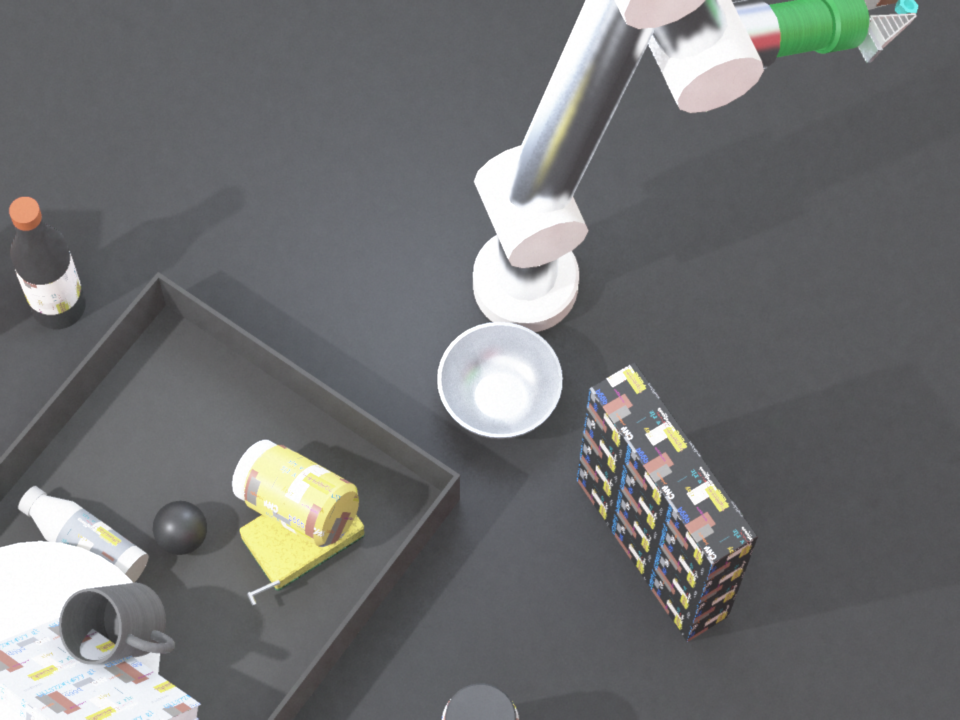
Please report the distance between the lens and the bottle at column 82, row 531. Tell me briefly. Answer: Estimated at 2.47 meters.
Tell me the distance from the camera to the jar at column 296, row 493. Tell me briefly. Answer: It's 2.44 meters away.
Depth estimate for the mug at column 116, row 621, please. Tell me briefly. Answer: 2.41 meters from the camera.
